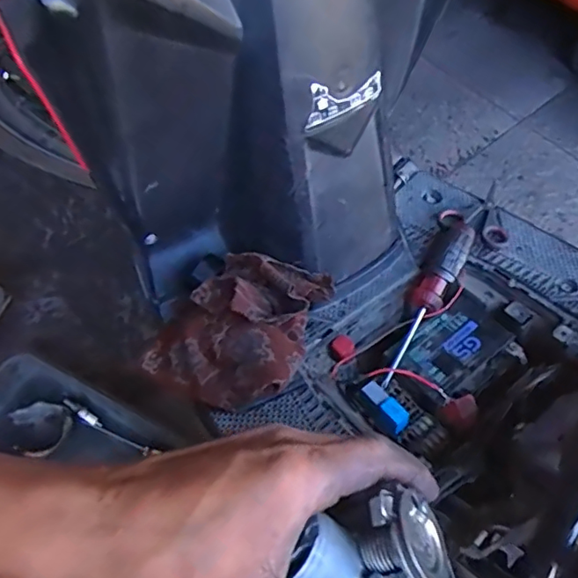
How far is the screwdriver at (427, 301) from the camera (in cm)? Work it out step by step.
Edge pixels: (464, 221), (382, 385)
True size across the view ≈ 18.2 cm
Size in the image = sqrt((464 - 382)^2 + (385 - 221)^2) = 183 px
Focal length ≈ 540 px
Distance from the camera = focal length * true size / size in the image = 540 * 18.2 / 183 = 53.7 cm
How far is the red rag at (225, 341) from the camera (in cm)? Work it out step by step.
Edge pixels: (277, 260), (198, 402)
True size across the view ≈ 14.0 cm
Size in the image = sqrt((277 - 198)^2 + (402 - 260)^2) = 162 px
Distance from the camera = focal length * true size / size in the image = 540 * 14.0 / 162 = 46.7 cm
